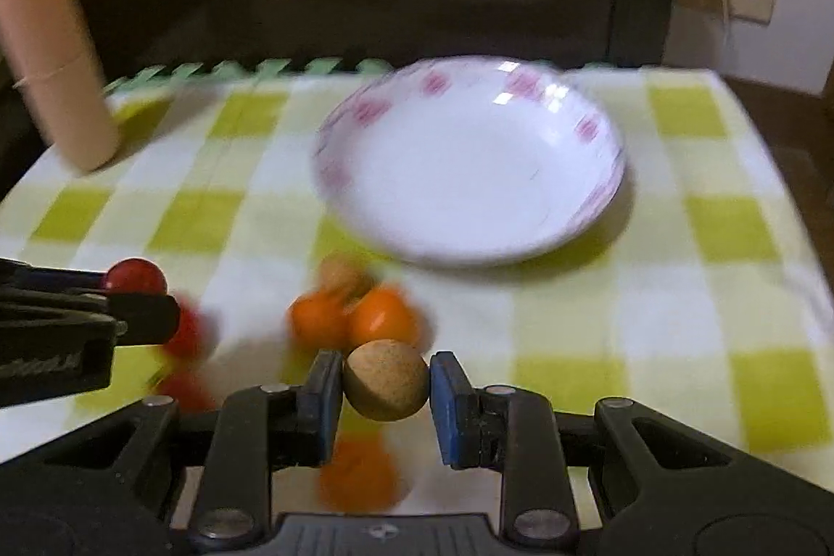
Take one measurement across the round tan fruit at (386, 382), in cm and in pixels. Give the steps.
Actual size ≈ 2.2 cm
Edges: (386, 339), (386, 422)
Apparent size = 422 - 339 = 83 px
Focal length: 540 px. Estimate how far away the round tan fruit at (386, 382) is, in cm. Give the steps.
Distance = focal length · actual size / apparent size = 540 · 2.2 / 83 = 14.3 cm
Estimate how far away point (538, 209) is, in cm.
30.4
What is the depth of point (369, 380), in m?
0.14
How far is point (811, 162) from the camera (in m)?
0.74
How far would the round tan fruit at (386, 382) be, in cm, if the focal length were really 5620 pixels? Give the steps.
Distance = focal length · actual size / apparent size = 5620 · 2.2 / 83 = 149.0 cm
